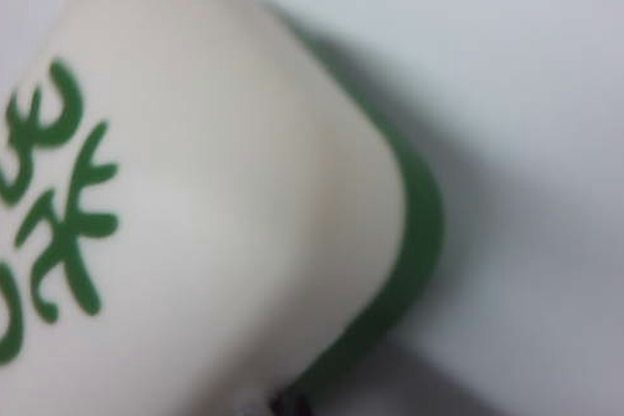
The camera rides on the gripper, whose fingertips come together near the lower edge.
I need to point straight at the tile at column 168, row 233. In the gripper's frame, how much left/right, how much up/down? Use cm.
left: 1.8, up: 2.9
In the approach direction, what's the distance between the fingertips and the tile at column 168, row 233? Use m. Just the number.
0.009
